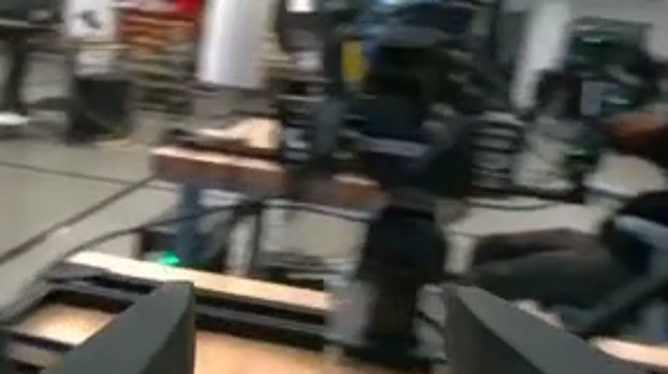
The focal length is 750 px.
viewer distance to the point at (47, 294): 791mm
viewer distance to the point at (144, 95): 5141mm
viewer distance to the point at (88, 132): 5192mm
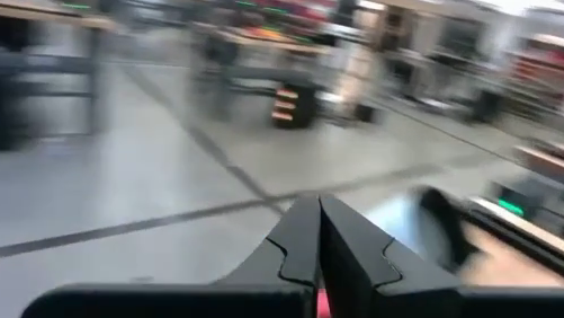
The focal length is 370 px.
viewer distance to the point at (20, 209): 1987mm
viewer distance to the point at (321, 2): 4105mm
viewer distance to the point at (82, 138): 2947mm
